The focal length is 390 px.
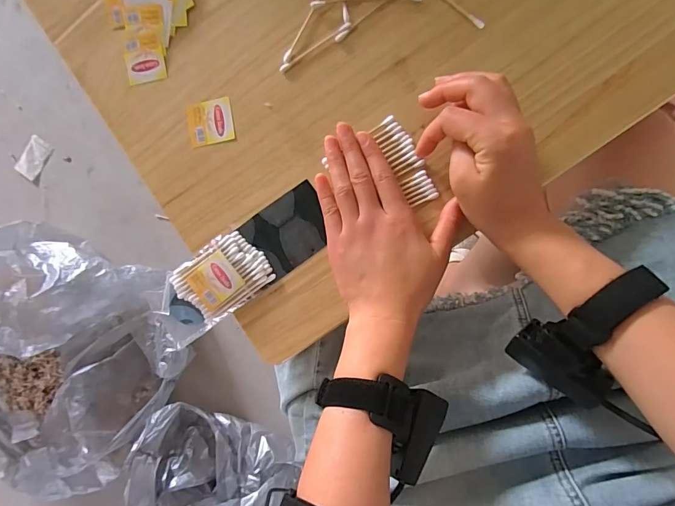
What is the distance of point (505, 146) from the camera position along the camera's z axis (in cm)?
27.0

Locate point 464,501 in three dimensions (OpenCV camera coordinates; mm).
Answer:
(106, 209, 316)

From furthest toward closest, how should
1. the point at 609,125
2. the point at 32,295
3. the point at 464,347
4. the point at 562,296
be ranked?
the point at 32,295 → the point at 464,347 → the point at 609,125 → the point at 562,296

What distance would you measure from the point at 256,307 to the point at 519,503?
26.9 cm

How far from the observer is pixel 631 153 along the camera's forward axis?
0.390m

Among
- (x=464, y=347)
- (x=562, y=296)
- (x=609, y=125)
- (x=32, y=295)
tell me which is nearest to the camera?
(x=562, y=296)

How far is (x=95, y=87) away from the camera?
386mm

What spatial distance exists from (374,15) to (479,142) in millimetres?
164

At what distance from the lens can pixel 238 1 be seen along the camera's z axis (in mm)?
374

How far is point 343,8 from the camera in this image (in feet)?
1.173

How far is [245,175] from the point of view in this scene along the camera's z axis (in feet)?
1.208

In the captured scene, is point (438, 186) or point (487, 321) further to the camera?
point (487, 321)

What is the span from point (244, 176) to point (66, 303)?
694mm

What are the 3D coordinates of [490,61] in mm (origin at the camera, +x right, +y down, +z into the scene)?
(127, -158, 340)

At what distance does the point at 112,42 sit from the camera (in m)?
0.385

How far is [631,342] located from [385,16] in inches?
12.43

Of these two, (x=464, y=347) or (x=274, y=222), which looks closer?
(x=274, y=222)

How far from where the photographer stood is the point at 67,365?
0.816 metres

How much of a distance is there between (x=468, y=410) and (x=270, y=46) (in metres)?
0.367

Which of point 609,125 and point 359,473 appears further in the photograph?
point 609,125

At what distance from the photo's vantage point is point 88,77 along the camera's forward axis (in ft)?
1.274

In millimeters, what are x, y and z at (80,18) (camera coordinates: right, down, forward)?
(-249, -225, 388)

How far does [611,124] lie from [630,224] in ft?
0.305
